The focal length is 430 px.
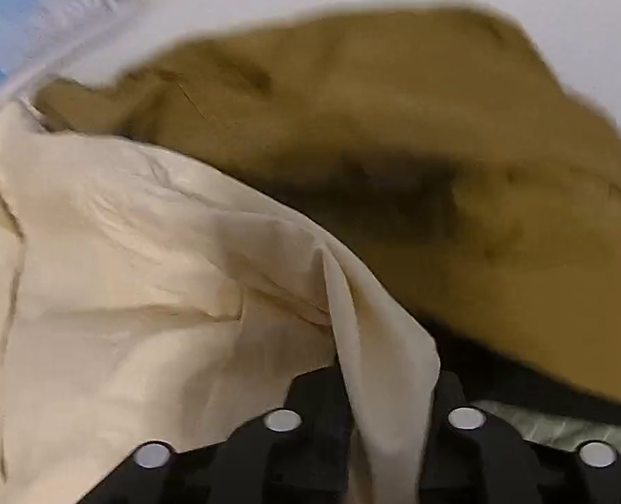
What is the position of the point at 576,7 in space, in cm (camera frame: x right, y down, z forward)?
(17.0, -16.3, 20.8)

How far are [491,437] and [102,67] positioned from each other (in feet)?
1.013

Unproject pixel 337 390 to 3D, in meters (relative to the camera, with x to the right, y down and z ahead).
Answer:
(0.005, 0.029, 0.086)

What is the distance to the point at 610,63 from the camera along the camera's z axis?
23.5 cm

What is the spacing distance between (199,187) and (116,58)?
0.176 meters

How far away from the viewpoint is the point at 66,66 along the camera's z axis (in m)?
0.253

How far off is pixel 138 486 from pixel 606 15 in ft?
1.107

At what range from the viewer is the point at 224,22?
237 millimetres

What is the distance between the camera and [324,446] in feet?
0.232

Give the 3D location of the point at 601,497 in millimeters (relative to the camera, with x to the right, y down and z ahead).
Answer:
(42, 38, 45)

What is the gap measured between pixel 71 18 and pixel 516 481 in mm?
326

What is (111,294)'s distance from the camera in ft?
0.573

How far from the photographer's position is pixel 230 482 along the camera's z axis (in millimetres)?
59

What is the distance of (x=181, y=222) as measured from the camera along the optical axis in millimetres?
148

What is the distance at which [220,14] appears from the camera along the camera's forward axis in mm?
232

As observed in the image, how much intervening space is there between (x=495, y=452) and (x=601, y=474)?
0.061 feet

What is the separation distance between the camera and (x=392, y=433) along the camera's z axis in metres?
0.077

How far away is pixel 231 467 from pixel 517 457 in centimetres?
4.7
